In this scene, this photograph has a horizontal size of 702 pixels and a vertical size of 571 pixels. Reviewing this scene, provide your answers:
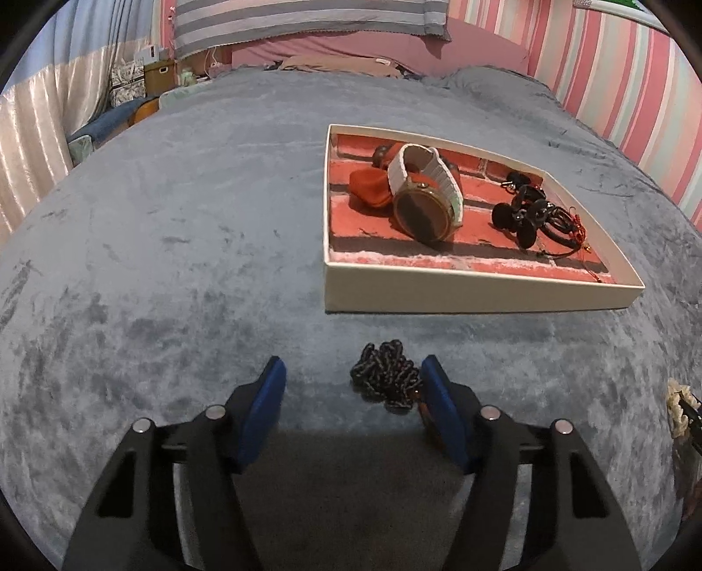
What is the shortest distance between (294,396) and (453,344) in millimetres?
87

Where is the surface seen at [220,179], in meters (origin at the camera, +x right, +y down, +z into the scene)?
(-0.131, -0.107, 0.230)

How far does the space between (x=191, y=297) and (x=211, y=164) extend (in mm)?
196

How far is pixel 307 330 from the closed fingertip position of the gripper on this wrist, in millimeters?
27

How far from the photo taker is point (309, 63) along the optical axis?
3.523ft

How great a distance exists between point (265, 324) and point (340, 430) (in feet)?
0.213

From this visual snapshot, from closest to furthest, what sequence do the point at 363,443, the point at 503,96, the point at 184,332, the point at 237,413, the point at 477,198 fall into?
the point at 237,413
the point at 363,443
the point at 184,332
the point at 477,198
the point at 503,96

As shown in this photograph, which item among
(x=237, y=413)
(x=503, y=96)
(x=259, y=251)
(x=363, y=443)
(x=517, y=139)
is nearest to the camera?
(x=237, y=413)

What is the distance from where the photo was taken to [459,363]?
0.130 metres

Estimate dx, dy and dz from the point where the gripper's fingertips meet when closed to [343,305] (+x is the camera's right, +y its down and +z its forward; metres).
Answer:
(-0.004, -0.026, 0.008)

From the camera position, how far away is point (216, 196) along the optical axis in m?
0.209

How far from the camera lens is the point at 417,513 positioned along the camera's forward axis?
0.267 ft

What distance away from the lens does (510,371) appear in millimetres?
127

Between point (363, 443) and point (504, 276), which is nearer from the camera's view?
point (363, 443)

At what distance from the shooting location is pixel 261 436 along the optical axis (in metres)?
0.078

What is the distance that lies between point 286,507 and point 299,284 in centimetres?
11.7

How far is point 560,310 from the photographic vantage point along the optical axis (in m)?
0.160

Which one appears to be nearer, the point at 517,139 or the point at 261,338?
the point at 261,338

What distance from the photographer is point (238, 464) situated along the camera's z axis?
0.059m

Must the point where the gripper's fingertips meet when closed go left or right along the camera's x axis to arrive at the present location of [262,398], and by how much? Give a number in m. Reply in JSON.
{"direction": "left", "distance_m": 0.030}

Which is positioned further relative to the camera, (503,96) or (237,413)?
(503,96)

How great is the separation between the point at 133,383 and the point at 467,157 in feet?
1.322

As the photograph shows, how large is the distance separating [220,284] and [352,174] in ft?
0.419

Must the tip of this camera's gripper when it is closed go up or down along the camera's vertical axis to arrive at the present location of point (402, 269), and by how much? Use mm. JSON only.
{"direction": "up", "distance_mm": 43}

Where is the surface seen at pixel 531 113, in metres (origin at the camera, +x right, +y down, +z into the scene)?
(0.648, -0.631, 0.658)

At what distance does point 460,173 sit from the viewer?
11.81 inches

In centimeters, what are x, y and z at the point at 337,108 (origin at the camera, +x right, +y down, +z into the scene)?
(-3.1, -36.3, 46.0)
